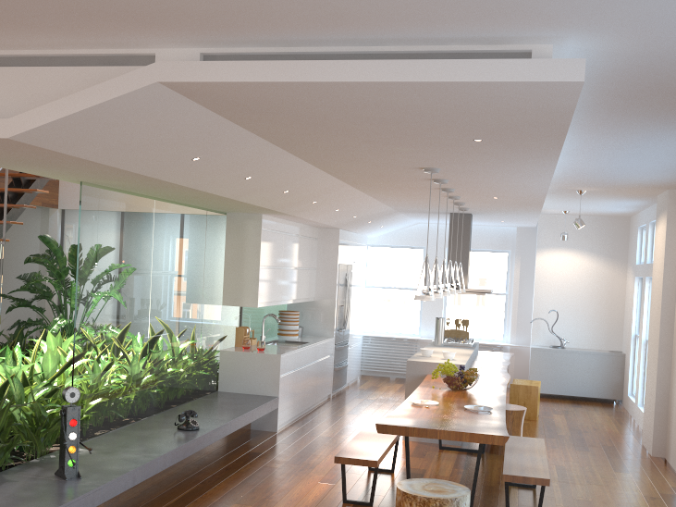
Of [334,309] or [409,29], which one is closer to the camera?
[409,29]

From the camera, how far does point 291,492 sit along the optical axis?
20.5 feet

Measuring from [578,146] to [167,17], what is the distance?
11.8ft

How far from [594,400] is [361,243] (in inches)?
163

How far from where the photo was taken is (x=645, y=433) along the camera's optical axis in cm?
873

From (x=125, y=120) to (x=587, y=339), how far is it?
9.65m

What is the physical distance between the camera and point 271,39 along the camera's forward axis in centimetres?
353

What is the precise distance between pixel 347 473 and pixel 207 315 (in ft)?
7.57

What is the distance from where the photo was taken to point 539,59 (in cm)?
329

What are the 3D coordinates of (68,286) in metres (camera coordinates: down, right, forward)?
(0.36, -2.96, 8.96)

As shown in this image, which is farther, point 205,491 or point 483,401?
point 483,401

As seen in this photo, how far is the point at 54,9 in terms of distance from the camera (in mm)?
3261

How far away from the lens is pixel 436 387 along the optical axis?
24.5 ft

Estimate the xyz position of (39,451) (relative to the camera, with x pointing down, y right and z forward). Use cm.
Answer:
(131, -198, 536)

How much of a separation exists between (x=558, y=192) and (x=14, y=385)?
6102 millimetres

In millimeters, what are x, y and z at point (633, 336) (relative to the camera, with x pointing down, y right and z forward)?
(1132, 4038, 11210)

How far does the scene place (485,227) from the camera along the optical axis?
13.1 m

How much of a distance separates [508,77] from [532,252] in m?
9.85

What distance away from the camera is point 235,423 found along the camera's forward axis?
282 inches

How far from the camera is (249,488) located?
6.30m

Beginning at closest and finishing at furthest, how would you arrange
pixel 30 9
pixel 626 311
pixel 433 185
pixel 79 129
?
pixel 30 9, pixel 79 129, pixel 433 185, pixel 626 311

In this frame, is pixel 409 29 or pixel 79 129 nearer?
pixel 409 29

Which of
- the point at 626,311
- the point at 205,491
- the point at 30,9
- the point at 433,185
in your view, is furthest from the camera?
the point at 626,311
